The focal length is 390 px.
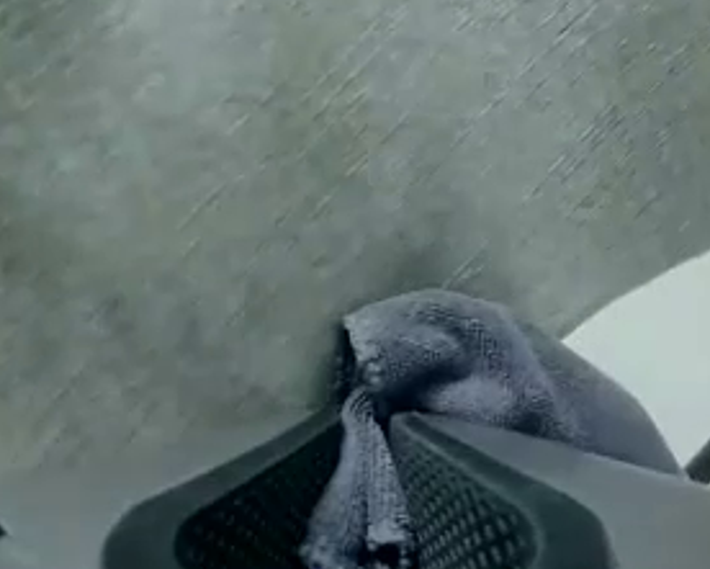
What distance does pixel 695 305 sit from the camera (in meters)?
0.597

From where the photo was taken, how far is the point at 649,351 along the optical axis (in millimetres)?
601

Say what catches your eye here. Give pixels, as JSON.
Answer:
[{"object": "cloth", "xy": [451, 348]}]

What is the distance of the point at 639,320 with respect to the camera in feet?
2.141

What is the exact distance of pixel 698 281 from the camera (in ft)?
2.046

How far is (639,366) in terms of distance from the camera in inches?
23.41

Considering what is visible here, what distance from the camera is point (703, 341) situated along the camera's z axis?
1.797ft

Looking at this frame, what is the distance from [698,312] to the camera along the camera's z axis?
1.919 feet

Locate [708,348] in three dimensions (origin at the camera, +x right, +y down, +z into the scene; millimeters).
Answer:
(605, 133, 533)

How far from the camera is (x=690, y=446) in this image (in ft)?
1.500
